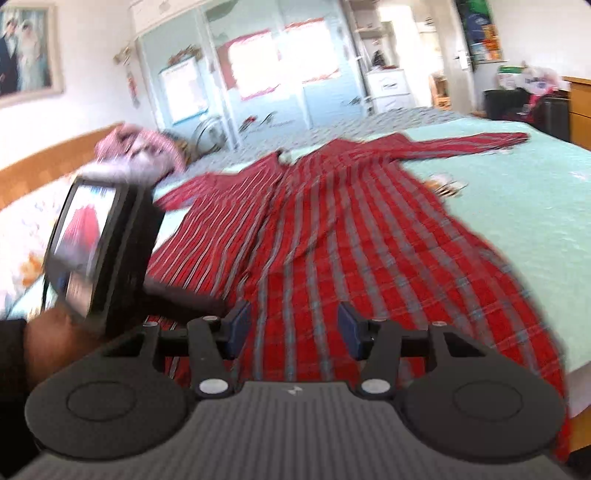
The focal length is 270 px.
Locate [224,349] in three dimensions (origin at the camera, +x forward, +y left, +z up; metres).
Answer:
(0.082, 0.024, -0.035)

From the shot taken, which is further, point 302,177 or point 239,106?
point 239,106

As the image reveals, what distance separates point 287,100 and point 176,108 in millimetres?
1088

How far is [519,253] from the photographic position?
0.193 m

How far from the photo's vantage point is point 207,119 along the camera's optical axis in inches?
91.61

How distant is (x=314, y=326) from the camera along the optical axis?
182 millimetres

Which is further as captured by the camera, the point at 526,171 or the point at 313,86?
the point at 313,86

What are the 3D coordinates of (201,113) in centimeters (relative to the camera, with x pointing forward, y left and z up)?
(230.0, 92.2, 120.8)

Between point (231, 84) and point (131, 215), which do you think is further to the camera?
point (231, 84)

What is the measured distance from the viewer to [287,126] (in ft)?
7.654

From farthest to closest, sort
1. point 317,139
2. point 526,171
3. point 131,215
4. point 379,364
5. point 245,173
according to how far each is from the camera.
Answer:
point 317,139 > point 245,173 > point 526,171 > point 131,215 > point 379,364

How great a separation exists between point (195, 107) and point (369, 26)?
1.909 metres

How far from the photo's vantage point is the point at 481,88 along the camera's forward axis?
6.094 feet

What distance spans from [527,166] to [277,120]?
7.460 feet

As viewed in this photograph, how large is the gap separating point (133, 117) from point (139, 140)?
105.6cm

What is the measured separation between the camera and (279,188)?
20.19 inches

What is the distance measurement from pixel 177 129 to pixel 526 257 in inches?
111.37

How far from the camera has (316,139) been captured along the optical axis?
104.7cm

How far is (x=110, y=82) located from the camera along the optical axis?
5.264 ft

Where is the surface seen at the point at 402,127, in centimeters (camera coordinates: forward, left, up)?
(89.1, -37.4, 41.2)

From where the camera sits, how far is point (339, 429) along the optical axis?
0.045 m

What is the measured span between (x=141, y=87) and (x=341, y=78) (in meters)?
1.854

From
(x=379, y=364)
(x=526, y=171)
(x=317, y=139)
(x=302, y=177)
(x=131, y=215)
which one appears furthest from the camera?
(x=317, y=139)
